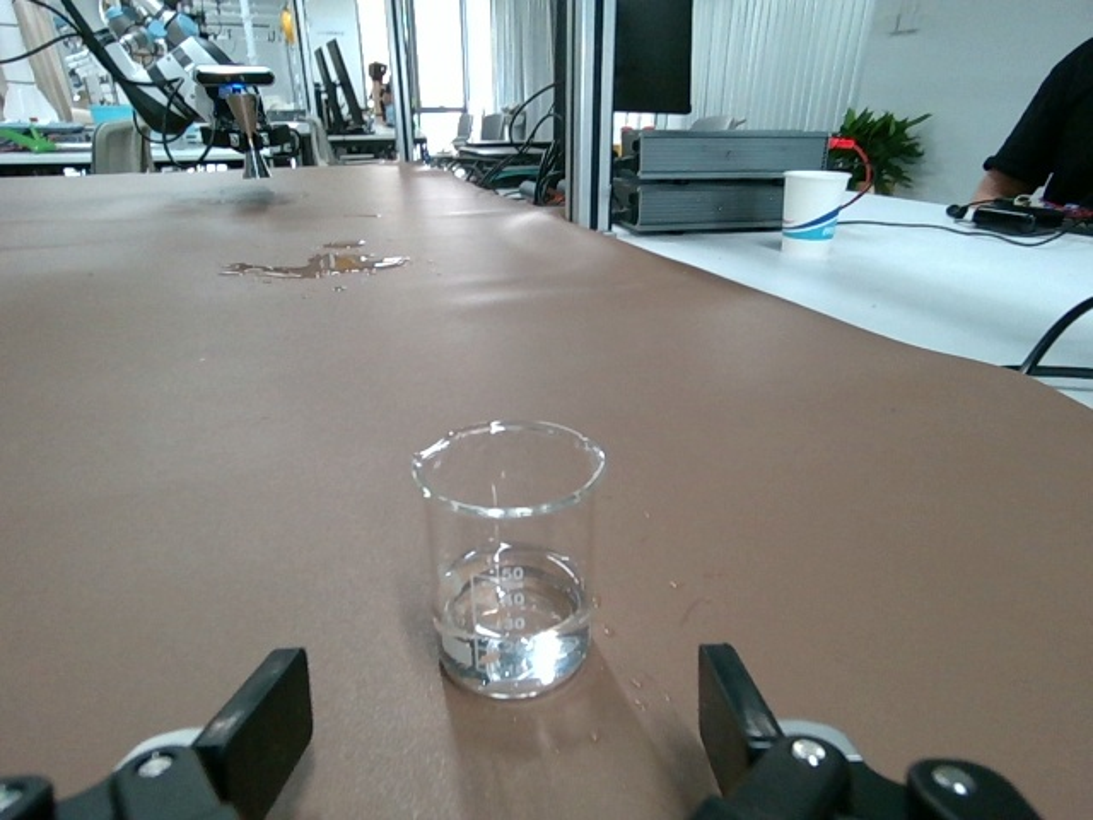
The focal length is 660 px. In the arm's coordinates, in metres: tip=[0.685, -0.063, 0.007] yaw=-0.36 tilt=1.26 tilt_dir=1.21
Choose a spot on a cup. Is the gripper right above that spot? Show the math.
Cup: pixel (506, 487)
Where the gripper would land: (507, 677)
Gap right in the picture ≈ -0.001 m
Gap up in the picture ≈ 0.040 m
Picture right, in the arm's axes = (cos(yaw), sin(yaw)) = (cos(-0.36), sin(-0.36)) = (0.936, -0.352)
Picture up, in the arm's axes = (-sin(yaw), cos(yaw)) = (0.352, 0.936)
Move = gap right · picture right + gap up · picture up = -0.001 · (0.936, -0.352) + 0.040 · (0.352, 0.936) = (0.013, 0.038) m
Target = tip + move = (0.685, -0.063) + (0.013, 0.038) = (0.698, -0.025) m
Length of the move = √(0.013² + 0.038²) = 0.040 m
Lined up (within 0.02 m)? 0.040 ≥ 0.02, so no
